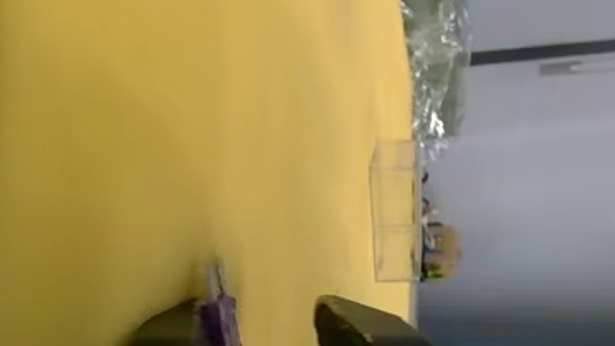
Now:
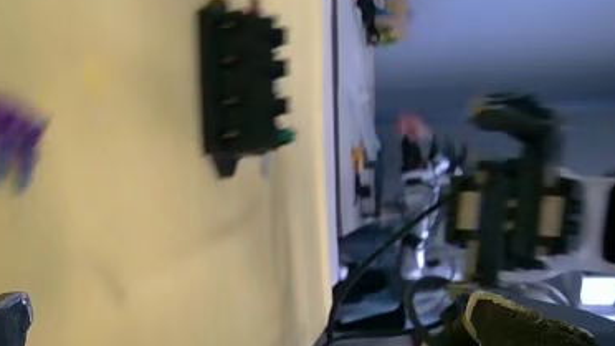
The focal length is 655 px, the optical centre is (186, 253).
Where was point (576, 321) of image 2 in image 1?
on the gripper
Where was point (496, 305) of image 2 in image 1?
on the gripper
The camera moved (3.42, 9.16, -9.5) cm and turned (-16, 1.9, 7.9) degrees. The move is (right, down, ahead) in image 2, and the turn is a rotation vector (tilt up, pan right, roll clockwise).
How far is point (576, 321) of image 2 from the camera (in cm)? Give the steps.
In image 1: it moves with the camera, so can't triangulate
Depth ≈ 8.0 cm
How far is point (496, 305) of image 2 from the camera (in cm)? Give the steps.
In image 1: it moves with the camera, so can't triangulate
Depth ≈ 9.6 cm
